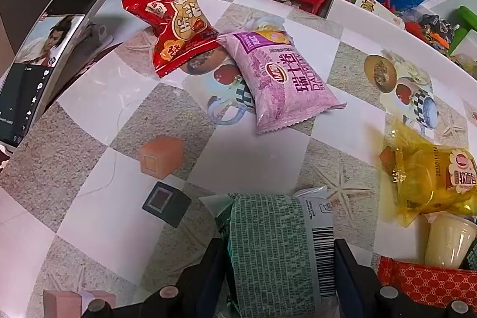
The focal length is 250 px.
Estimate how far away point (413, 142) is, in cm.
15.1
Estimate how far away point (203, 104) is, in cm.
16.8
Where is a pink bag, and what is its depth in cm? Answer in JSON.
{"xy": [281, 80], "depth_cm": 15.0}
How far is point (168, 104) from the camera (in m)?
0.162
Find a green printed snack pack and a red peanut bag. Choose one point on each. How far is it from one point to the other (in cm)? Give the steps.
Green printed snack pack: at (277, 251), depth ≈ 10.7 cm
Red peanut bag: at (179, 26), depth ≈ 15.4 cm
Gap across the image ≈ 16.5 cm
Depth gap = 15.4 - 10.7 = 4.7 cm
Total distance = sqrt(gap across the image^2 + depth gap^2) = sqrt(16.5^2 + 4.7^2) = 17.2 cm
